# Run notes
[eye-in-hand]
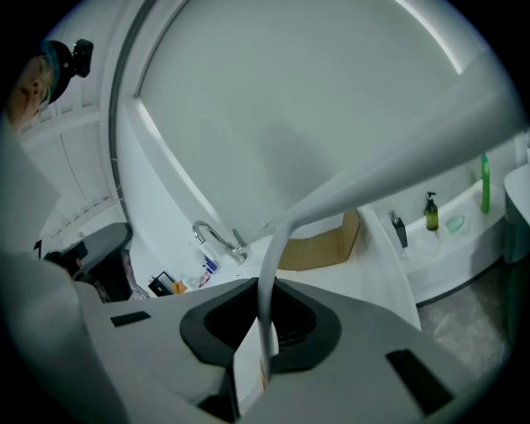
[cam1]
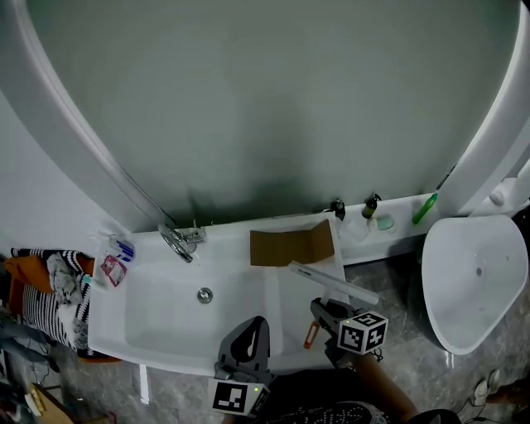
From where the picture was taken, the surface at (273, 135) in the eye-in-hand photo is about 47.9 cm away.
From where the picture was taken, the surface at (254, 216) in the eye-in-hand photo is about 73.5 cm away.
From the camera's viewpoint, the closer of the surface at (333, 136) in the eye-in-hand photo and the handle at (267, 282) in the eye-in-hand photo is the handle at (267, 282) in the eye-in-hand photo.
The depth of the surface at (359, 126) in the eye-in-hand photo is 33.1 cm.
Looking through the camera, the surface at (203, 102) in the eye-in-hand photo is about 50.6 cm away.
